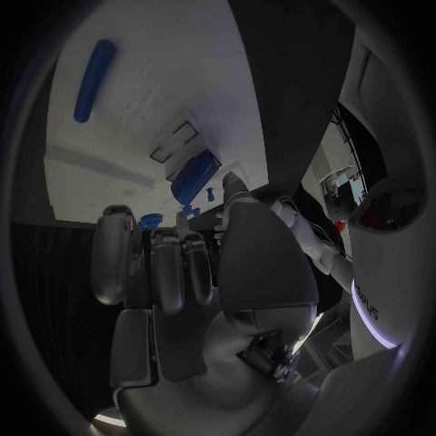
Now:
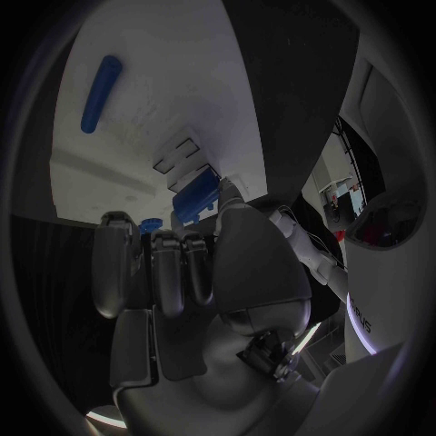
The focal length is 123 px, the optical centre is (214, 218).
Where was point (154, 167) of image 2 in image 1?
[151, 156]
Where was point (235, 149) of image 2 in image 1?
[235, 134]
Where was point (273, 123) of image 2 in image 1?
[274, 105]
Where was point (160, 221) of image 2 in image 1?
[160, 216]
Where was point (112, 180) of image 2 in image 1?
[108, 173]
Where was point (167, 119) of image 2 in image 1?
[164, 103]
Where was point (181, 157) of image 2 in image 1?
[179, 144]
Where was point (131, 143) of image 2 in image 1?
[126, 132]
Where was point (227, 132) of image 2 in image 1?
[226, 115]
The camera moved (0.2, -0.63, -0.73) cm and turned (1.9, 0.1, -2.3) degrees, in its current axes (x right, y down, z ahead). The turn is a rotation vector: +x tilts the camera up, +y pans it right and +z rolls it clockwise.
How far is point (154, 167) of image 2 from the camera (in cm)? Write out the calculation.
Match in image 1: (151, 156)
Lens distortion: too large to triangulate
Estimated depth ≈ 12.5 cm
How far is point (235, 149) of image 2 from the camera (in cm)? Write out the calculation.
Match in image 1: (235, 134)
Lens distortion: too large to triangulate
Estimated depth ≈ 14.7 cm
